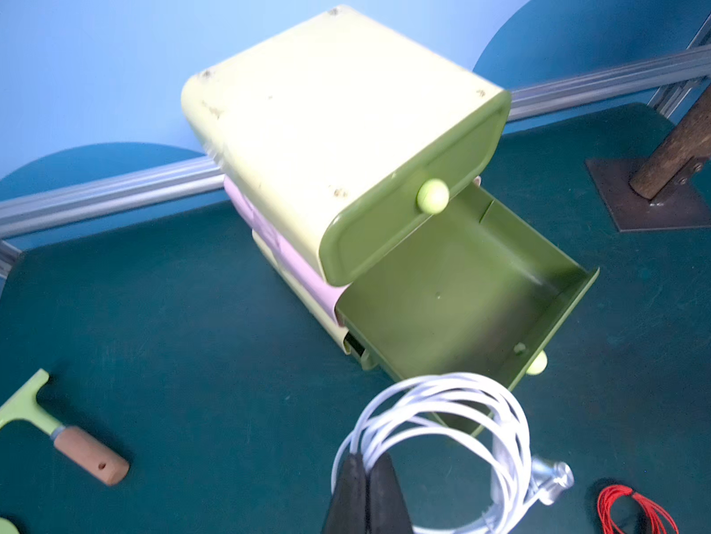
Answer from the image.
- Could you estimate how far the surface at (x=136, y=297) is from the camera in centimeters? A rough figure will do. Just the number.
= 44
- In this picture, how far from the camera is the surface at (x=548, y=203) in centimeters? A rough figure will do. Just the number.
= 44
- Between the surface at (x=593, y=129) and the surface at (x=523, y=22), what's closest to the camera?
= surface at (x=523, y=22)
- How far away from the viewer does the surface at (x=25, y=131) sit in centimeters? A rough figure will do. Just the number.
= 40
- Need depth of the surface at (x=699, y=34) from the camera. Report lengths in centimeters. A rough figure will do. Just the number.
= 47
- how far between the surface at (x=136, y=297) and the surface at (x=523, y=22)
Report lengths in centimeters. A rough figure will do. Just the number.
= 65
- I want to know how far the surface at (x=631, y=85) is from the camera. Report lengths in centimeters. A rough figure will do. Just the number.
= 45
